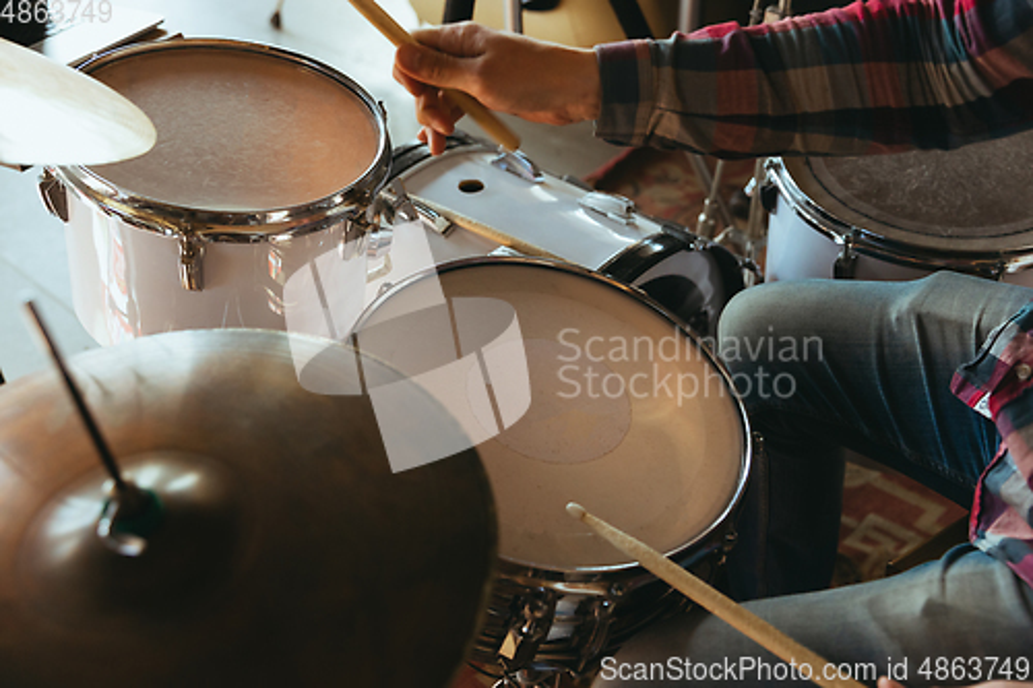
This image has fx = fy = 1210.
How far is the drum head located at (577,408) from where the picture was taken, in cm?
I'd say 103 cm.

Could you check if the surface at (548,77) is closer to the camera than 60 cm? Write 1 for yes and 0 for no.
0

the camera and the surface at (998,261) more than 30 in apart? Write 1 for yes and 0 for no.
1

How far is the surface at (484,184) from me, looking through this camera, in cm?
The camera is 141 cm from the surface at (484,184).

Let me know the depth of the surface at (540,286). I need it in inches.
Around 44 in.

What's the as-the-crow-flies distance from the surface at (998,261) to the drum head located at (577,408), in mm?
483 mm

